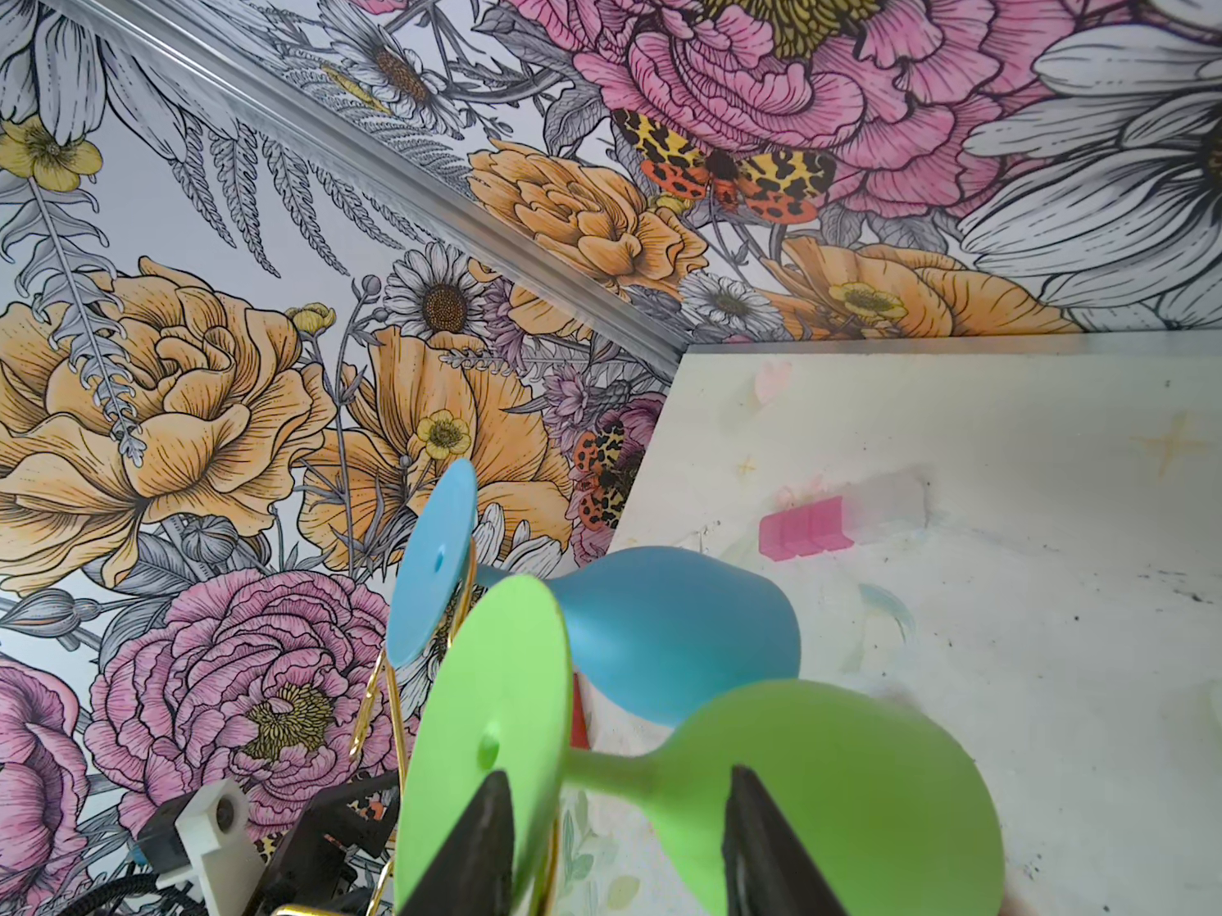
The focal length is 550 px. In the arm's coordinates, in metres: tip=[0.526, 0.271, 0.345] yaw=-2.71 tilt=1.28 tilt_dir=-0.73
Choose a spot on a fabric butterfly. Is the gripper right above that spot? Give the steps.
Fabric butterfly: at (772, 180)
Spot straight below the gripper: (1186, 860)
Error right in the image ≈ -0.013 m
Error up in the image ≈ 0.364 m
Image right, in the arm's axes = (cos(yaw), sin(yaw)) = (cos(-2.71), sin(-2.71)) = (-0.908, -0.418)
Image up, in the arm's axes = (-sin(yaw), cos(yaw)) = (0.418, -0.908)
Move = error right × image right + error up × image up = -0.013 × (-0.908, -0.418) + 0.364 × (0.418, -0.908) = (0.164, -0.325) m
New position = tip + move = (0.526, 0.271) + (0.164, -0.325) = (0.690, -0.054) m
Length of the move = √(0.164² + (-0.325)²) = 0.364 m
Lined up (within 0.02 m)? 0.364 ≥ 0.02, so no
